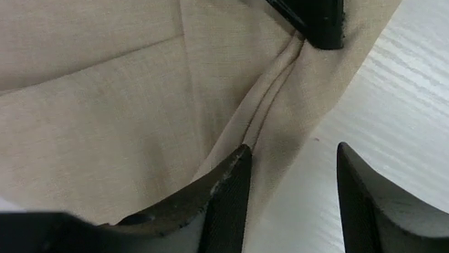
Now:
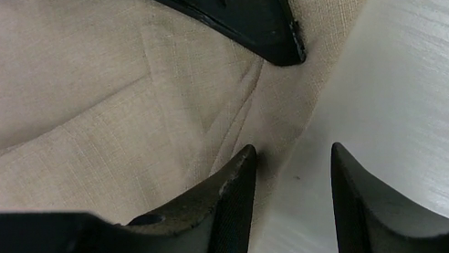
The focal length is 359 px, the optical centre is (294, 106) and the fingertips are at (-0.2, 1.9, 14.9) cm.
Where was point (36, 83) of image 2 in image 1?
[27, 28]
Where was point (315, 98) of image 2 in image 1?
[349, 79]
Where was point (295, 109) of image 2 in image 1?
[331, 88]
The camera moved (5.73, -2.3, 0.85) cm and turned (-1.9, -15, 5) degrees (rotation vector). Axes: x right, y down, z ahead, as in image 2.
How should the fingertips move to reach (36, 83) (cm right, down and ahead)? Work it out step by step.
Match in image 1: (27, 28)
Lens distortion: small
Without the rotation = (27, 28) rotated by (1.9, 15, -5) degrees = (145, 44)
Parallax in x = 145 - 36 = 109 px
Pixels from centre = 145 - 294 = -149 px
Depth = (focal length × move right - pixels from centre × move ahead) / parallax = (359 × 5.73 - (-149) × 0.85) / 109 = (2057.07 - (-126.65)) / 109 = 2183.72 / 109 = 20.0 cm
Right of the camera ≈ -14.5 cm
Down from the camera ≈ -1.3 cm
From the fingertips = (right, down, depth) - fingertips = (-14.5, -1.3, 20.0) - (-0.2, 1.9, 14.9) = (-14.3, -3.2, 5.1) cm
Is that point where the fingertips would close? no
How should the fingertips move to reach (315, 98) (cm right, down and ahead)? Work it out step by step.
Match in image 1: (349, 79)
Lens distortion: small
Without the rotation = (349, 79) rotated by (1.9, 15, -5) degrees = (448, 55)
Parallax in x = 448 - 315 = 133 px
Pixels from centre = 448 - 294 = 154 px
Depth = (focal length × move right - pixels from centre × move ahead) / parallax = (359 × 5.73 - 154 × 0.85) / 133 = (2057.07 - 130.9) / 133 = 1926.17 / 133 = 14.5 cm
Right of the camera = (x - centre x) × depth / focal length = (315 - 294) × 14.5 / 359 = 0.8 cm
Down from the camera = (y - centre y) × depth / focal length = (98 - 106) × 14.5 / 359 = -0.3 cm
From the fingertips = (right, down, depth) - fingertips = (0.8, -0.3, 14.5) - (-0.2, 1.9, 14.9) = (1.0, -2.2, -0.4) cm
Is that point where the fingertips would close? maybe
